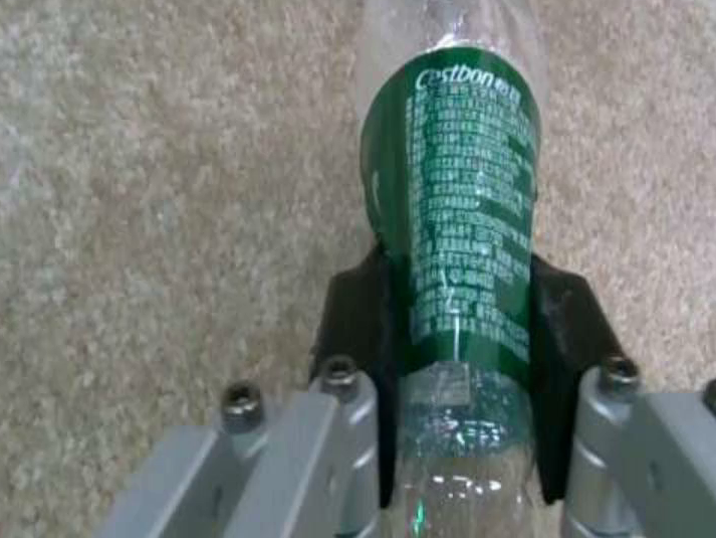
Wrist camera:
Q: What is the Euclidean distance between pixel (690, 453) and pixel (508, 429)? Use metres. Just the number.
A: 0.037
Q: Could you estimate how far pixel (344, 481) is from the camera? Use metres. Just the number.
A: 0.080
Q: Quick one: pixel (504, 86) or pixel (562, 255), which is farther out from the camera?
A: pixel (562, 255)
